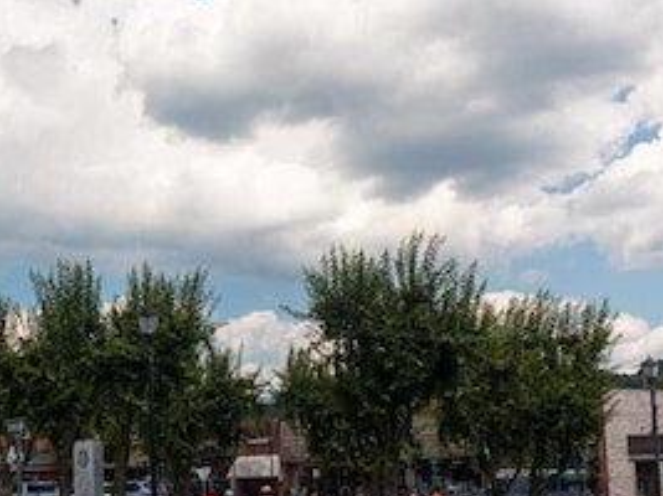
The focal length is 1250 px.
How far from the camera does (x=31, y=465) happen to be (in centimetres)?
7637

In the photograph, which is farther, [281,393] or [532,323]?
[281,393]

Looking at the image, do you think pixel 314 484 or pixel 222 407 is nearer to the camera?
pixel 222 407

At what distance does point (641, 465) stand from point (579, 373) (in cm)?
3871

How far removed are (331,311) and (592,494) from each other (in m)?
39.3

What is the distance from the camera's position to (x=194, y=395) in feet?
117

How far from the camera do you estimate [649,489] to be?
6621 centimetres

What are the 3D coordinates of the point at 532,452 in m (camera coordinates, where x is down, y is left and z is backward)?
(4.85, -4.71, -30.21)

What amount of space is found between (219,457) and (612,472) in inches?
891

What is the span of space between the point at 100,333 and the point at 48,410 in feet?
9.31

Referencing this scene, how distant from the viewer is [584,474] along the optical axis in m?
65.6

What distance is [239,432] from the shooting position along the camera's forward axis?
137ft

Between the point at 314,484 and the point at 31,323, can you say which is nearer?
the point at 31,323

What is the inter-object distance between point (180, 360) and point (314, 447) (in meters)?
7.44

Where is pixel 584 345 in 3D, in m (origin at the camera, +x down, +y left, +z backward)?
(2.27, -5.74, -29.57)

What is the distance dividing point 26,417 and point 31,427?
1.59 ft

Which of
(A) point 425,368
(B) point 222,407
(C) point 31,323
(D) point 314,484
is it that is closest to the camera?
(A) point 425,368

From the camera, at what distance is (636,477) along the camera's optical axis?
65645 millimetres

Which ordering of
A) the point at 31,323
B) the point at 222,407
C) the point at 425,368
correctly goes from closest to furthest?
the point at 425,368, the point at 31,323, the point at 222,407

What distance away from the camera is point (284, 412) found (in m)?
38.0

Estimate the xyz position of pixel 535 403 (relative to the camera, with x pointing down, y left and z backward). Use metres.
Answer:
(3.49, -4.51, -28.66)

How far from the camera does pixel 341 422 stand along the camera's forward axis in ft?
96.4

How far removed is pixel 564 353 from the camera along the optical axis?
98.1 feet
